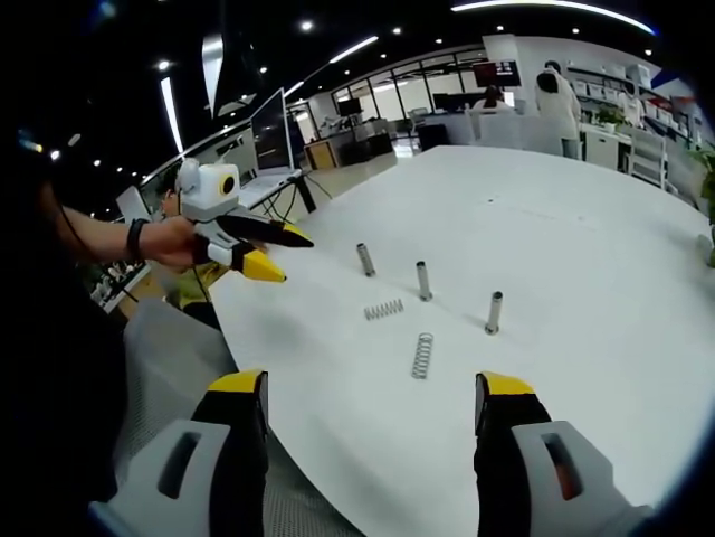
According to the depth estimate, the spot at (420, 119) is 167.9 inches from the camera.
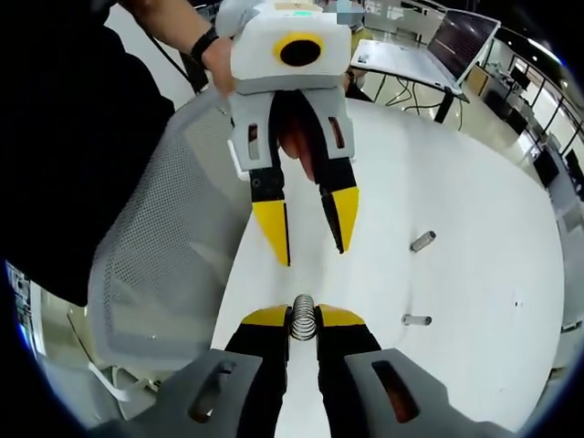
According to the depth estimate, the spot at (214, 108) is 9.7 inches from the camera.
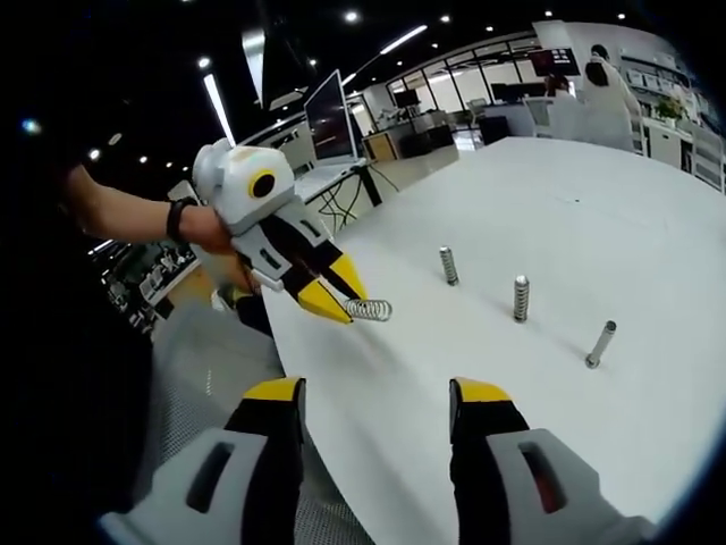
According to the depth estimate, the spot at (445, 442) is 6.6 inches from the camera.
